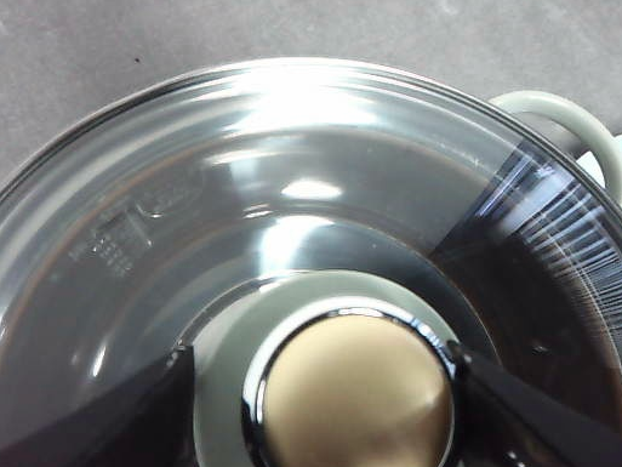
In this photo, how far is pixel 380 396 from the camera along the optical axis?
0.376 ft

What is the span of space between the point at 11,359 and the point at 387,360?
0.119 m

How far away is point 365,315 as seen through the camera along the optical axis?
118 millimetres

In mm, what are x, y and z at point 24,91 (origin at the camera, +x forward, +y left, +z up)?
(342, 174, 86)

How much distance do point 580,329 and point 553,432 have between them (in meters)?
0.097

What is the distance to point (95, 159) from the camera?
174mm

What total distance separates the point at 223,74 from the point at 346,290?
0.294 feet

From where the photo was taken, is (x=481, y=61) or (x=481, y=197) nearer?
(x=481, y=197)

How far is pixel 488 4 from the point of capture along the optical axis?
1.253 ft

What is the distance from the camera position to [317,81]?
18.1 centimetres

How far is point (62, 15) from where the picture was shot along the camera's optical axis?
14.18 inches

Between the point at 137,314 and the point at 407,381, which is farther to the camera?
the point at 137,314

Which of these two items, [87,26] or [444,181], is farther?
[87,26]

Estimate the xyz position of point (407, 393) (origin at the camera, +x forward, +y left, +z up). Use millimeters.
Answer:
(115, -20, -34)

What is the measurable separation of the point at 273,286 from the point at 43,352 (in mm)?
86

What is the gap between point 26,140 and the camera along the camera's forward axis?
1.090ft

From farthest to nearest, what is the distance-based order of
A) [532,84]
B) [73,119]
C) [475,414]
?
1. [532,84]
2. [73,119]
3. [475,414]

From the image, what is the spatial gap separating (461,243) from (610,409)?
0.068 metres

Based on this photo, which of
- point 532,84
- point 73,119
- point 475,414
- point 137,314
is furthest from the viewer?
point 532,84

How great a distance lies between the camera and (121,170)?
17.6 cm

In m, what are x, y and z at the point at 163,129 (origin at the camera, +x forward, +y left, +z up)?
(0.177, 0.047, 0.033)

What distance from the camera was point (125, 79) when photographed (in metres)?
0.348

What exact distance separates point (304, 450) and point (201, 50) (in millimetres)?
302
